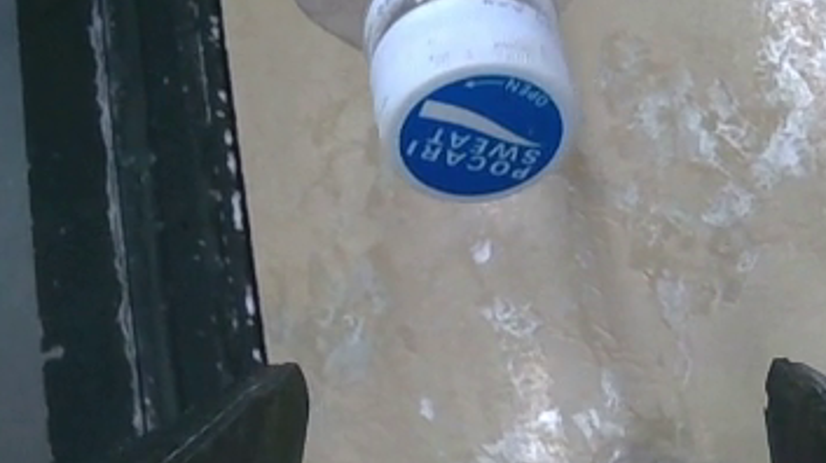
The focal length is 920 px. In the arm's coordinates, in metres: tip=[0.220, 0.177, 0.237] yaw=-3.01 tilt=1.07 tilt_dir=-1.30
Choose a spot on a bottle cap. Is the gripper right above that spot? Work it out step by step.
Bottle cap: pixel (471, 90)
Spot straight below the gripper: (671, 416)
Error right in the picture ≈ -0.001 m
Error up in the picture ≈ 0.039 m
Picture right, in the arm's axes = (cos(yaw), sin(yaw)) = (cos(-3.01), sin(-3.01)) = (-0.991, -0.131)
Picture up, in the arm's axes = (-sin(yaw), cos(yaw)) = (0.131, -0.991)
Move = error right × picture right + error up × picture up = -0.001 × (-0.991, -0.131) + 0.039 × (0.131, -0.991) = (0.006, -0.039) m
Goal = tip + move = (0.220, 0.177) + (0.006, -0.039) = (0.226, 0.138) m
Length of the move = √(0.006² + (-0.039)²) = 0.039 m
Lined up (within 0.02 m)? 0.039 ≥ 0.02, so no
